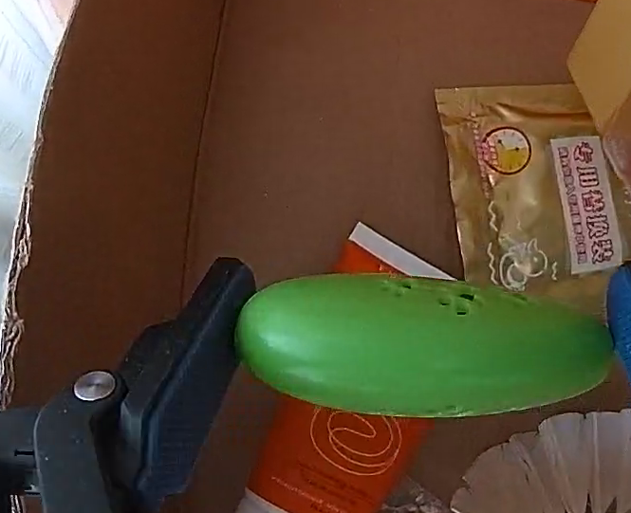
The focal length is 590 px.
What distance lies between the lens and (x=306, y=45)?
0.640 feet

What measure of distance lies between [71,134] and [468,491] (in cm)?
14.1

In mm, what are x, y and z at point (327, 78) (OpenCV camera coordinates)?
(4, -60, 194)

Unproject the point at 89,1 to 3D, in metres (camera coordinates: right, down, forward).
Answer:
(-0.047, -0.047, 0.103)

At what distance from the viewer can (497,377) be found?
0.097 metres

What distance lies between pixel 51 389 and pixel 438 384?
7.1 centimetres

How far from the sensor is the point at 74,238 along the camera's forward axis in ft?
0.364

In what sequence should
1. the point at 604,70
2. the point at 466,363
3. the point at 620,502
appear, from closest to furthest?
the point at 466,363, the point at 604,70, the point at 620,502

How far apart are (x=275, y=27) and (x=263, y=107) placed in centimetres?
3.1

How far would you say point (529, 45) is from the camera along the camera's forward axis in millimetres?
198

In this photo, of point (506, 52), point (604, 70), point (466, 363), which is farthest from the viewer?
point (506, 52)

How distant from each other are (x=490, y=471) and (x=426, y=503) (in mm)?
23

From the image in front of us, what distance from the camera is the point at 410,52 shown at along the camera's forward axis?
0.197 metres

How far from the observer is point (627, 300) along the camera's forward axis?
0.099 meters

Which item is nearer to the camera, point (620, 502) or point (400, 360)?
point (400, 360)

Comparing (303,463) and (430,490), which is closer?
(303,463)

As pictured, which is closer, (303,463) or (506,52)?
(303,463)

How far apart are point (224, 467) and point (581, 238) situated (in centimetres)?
13.9

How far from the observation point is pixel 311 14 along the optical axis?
19.7 cm

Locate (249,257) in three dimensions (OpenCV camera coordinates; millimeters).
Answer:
(-21, 1, 185)

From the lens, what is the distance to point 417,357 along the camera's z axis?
0.319ft

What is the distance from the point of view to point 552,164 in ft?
0.619

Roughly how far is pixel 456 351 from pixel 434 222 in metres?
0.097
